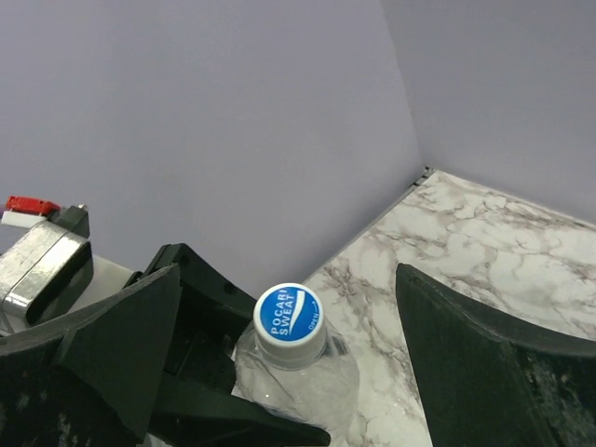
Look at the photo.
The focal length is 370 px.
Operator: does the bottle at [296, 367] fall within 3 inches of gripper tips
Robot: yes
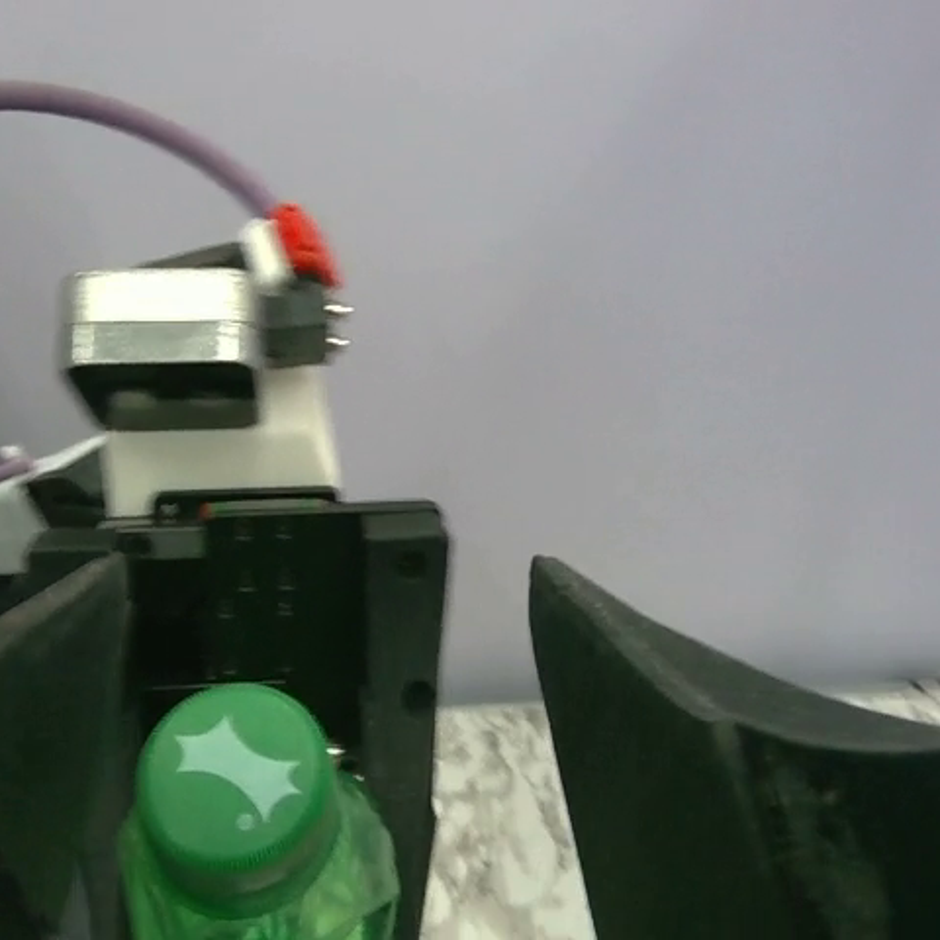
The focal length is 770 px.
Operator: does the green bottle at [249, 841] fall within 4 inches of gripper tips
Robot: yes
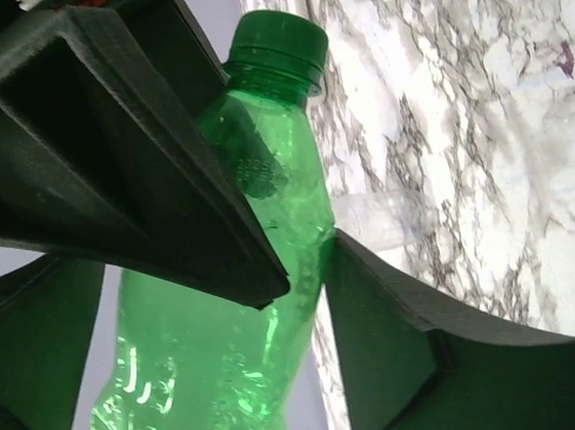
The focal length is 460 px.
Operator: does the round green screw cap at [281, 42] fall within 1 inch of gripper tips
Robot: no
